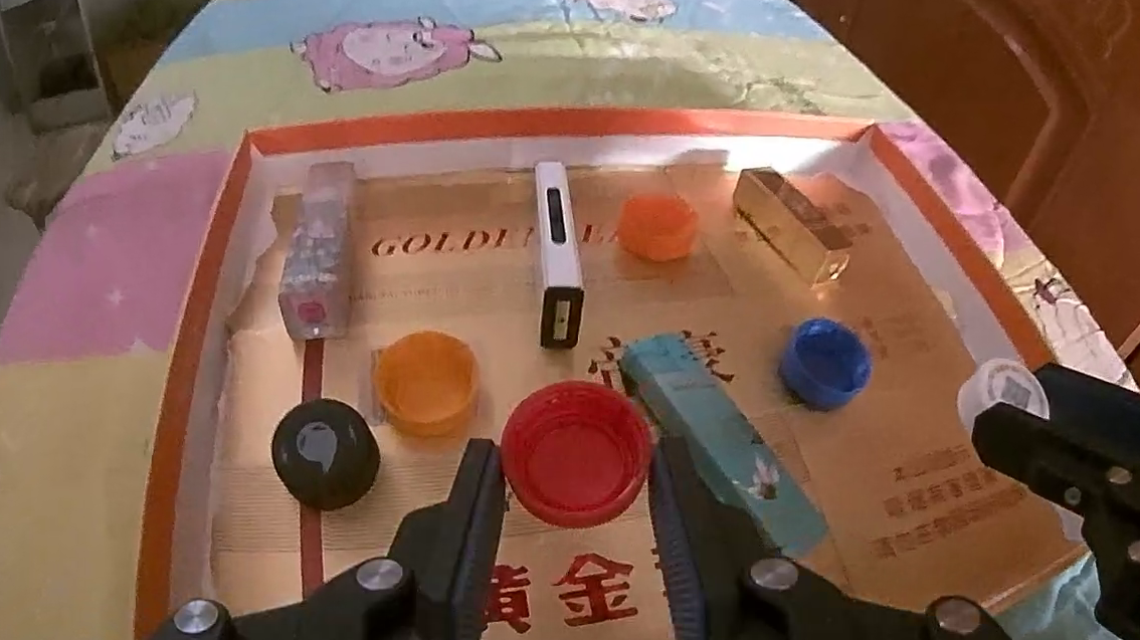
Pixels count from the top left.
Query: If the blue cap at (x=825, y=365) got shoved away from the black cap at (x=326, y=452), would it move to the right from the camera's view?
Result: yes
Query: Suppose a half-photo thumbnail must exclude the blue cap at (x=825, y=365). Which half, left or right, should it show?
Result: left
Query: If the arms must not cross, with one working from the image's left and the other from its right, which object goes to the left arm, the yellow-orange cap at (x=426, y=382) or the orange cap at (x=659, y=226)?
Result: the yellow-orange cap
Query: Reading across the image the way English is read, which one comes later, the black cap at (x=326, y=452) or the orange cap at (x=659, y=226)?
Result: the orange cap
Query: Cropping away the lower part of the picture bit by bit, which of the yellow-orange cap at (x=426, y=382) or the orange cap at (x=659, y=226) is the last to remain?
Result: the orange cap
